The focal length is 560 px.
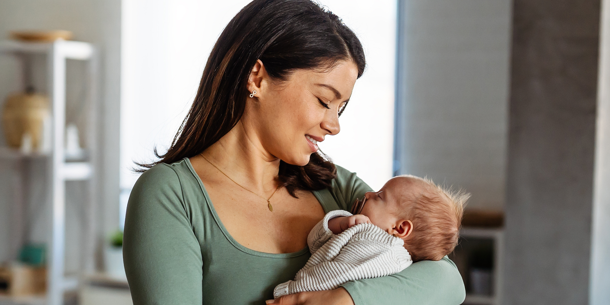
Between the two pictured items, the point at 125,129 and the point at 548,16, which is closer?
the point at 548,16

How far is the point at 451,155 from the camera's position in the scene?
12.5ft

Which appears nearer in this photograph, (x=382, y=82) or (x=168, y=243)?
(x=168, y=243)

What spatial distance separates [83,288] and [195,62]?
182 cm

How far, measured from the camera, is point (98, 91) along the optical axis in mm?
4090

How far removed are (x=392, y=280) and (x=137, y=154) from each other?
322 centimetres

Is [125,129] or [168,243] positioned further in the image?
[125,129]

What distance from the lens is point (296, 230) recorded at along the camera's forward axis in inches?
52.1

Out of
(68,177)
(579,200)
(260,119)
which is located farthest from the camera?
(68,177)

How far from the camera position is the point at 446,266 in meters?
1.34

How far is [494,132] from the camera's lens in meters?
3.76

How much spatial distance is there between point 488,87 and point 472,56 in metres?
0.24

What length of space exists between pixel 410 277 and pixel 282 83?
1.69 ft

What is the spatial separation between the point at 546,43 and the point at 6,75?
380 centimetres

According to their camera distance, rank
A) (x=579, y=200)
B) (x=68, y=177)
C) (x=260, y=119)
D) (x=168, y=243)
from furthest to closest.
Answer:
(x=68, y=177)
(x=579, y=200)
(x=260, y=119)
(x=168, y=243)

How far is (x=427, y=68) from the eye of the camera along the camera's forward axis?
3.85 meters

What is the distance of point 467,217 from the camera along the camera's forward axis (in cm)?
355

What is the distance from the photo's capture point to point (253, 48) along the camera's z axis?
122cm

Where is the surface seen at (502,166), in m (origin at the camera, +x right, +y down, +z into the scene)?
(1.34, 0.10, 3.77)

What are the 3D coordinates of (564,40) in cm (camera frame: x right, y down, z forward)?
(154, -66, 331)

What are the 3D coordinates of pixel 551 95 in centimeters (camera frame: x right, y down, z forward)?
(148, -34, 334)

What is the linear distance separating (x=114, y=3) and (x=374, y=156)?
2.21 m

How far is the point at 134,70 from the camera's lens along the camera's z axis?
13.6 ft
